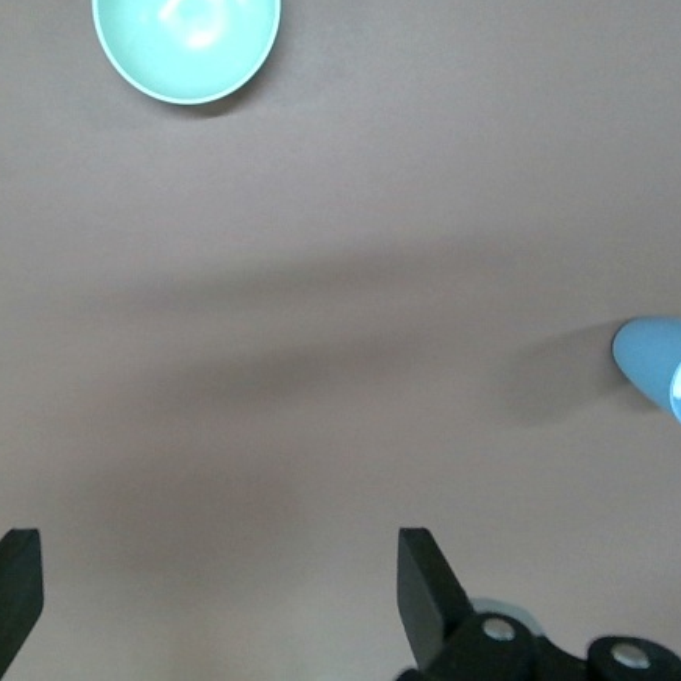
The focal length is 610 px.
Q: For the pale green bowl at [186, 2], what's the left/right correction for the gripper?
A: 47 mm left
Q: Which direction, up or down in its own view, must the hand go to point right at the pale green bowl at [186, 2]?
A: Up
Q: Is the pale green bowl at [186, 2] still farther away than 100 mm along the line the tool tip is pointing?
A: Yes
